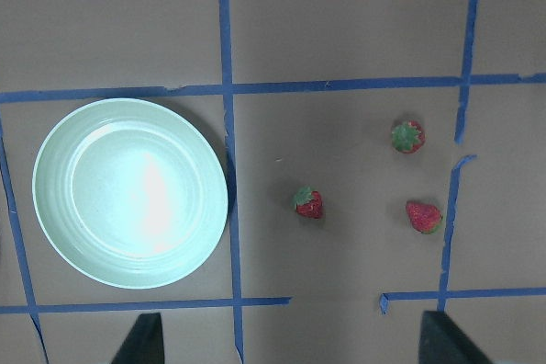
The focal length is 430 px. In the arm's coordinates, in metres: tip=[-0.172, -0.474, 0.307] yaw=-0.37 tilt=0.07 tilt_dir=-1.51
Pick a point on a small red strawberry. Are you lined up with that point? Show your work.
Small red strawberry: pixel (306, 199)
Going straight down, the gripper lands at: (268, 178)
Offset right in the picture ≈ 0.039 m
Offset up in the picture ≈ -0.023 m
Picture right, in the arm's axes = (cos(yaw), sin(yaw)) = (cos(-0.37), sin(-0.37)) = (0.932, -0.362)
Picture up, in the arm's axes = (-sin(yaw), cos(yaw)) = (0.362, 0.932)
Move = offset right × picture right + offset up × picture up = 0.039 × (0.932, -0.362) + (-0.023) × (0.362, 0.932) = (0.028, -0.036) m
Target = tip + move = (-0.172, -0.474) + (0.028, -0.036) = (-0.144, -0.510) m
Length of the move = √(0.028² + (-0.036)²) = 0.046 m
Lined up (within 0.02 m)? 0.046 ≥ 0.02, so no
